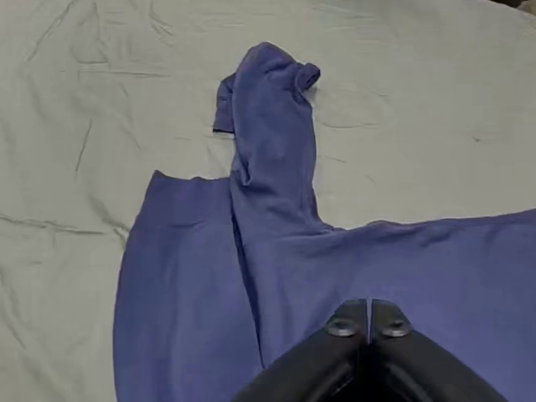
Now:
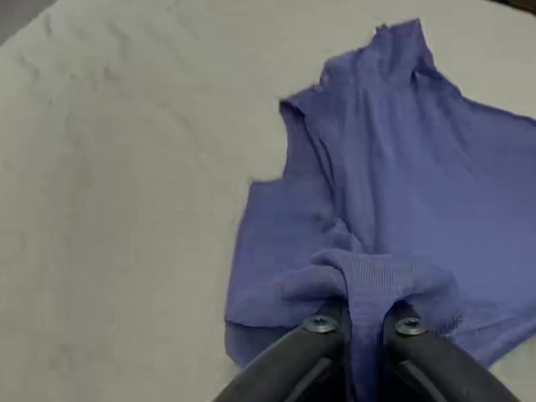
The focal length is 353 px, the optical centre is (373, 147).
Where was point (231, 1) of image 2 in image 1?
[95, 41]
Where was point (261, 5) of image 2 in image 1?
[129, 43]
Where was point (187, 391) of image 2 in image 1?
out of view
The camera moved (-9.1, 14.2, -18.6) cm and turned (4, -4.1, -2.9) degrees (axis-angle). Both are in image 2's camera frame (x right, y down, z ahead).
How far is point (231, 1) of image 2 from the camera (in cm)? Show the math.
Match in image 1: (95, 41)
Lens distortion: too large to triangulate
Depth by eye ≈ 62.5 cm
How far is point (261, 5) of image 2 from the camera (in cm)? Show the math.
Match in image 1: (129, 43)
Lens distortion: too large to triangulate
Depth by eye ≈ 63.4 cm
